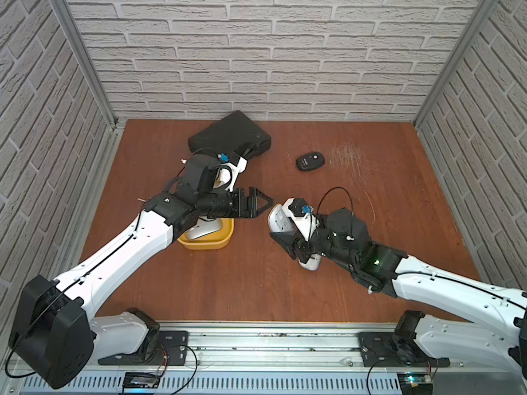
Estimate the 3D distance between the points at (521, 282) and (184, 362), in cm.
84.5
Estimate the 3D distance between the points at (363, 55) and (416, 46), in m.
0.163
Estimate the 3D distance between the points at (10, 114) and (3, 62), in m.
0.114
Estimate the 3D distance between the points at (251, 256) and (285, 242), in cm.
24.2
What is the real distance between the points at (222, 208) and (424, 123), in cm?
94.5
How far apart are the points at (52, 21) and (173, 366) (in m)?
0.948
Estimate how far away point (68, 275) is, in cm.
44.5
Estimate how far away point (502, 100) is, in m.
0.853
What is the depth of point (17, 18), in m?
0.753
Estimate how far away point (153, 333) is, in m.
0.664
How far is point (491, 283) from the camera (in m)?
0.897
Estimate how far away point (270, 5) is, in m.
0.920
